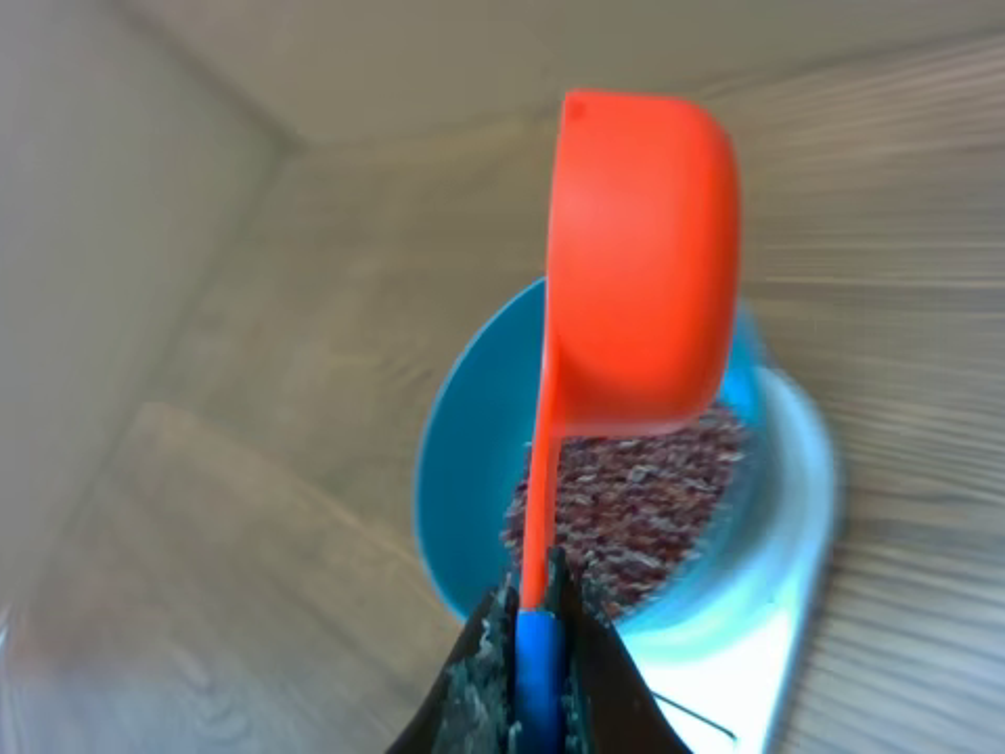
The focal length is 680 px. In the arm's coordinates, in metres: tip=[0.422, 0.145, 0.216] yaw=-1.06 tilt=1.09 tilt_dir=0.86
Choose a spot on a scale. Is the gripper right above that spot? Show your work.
Scale: at (717, 660)
Spot straight below the gripper: (891, 729)
Gap right in the image ≈ -0.057 m
Gap up in the image ≈ 0.026 m
Image right, in the arm's axes = (cos(yaw), sin(yaw)) = (cos(-1.06), sin(-1.06)) = (0.489, -0.872)
Image up, in the arm's axes = (-sin(yaw), cos(yaw)) = (0.872, 0.489)
Move = gap right × image right + gap up × image up = -0.057 × (0.489, -0.872) + 0.026 × (0.872, 0.489) = (-0.005, 0.062) m
New position = tip + move = (0.422, 0.145) + (-0.005, 0.062) = (0.417, 0.207) m
Length of the move = √((-0.005)² + 0.062²) = 0.062 m
Lined up (within 0.02 m)? 0.062 ≥ 0.02, so no
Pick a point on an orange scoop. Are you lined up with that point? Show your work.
Orange scoop: at (641, 237)
Spot straight below the gripper: (891, 729)
Gap right in the image ≈ 0.024 m (measured in the arm's xy plane; from this camera angle, the point appears left of the landing spot)
Gap up in the image ≈ 0.049 m
Image right, in the arm's axes = (cos(yaw), sin(yaw)) = (cos(-1.06), sin(-1.06)) = (0.489, -0.872)
Image up, in the arm's axes = (-sin(yaw), cos(yaw)) = (0.872, 0.489)
Move = gap right × image right + gap up × image up = 0.024 × (0.489, -0.872) + 0.049 × (0.872, 0.489) = (0.054, 0.003) m
New position = tip + move = (0.422, 0.145) + (0.054, 0.003) = (0.476, 0.148) m
Length of the move = √(0.054² + 0.003²) = 0.054 m
Lined up (within 0.02 m)? 0.054 ≥ 0.02, so no
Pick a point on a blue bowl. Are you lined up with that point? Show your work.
Blue bowl: at (478, 426)
Spot straight below the gripper: (891, 729)
Gap right in the image ≈ -0.148 m
Gap up in the image ≈ 0.135 m
Image right, in the arm's axes = (cos(yaw), sin(yaw)) = (cos(-1.06), sin(-1.06)) = (0.489, -0.872)
Image up, in the arm's axes = (-sin(yaw), cos(yaw)) = (0.872, 0.489)
Move = gap right × image right + gap up × image up = -0.148 × (0.489, -0.872) + 0.135 × (0.872, 0.489) = (0.045, 0.195) m
New position = tip + move = (0.422, 0.145) + (0.045, 0.195) = (0.467, 0.340) m
Length of the move = √(0.045² + 0.195²) = 0.200 m
Lined up (within 0.02 m)? 0.200 ≥ 0.02, so no
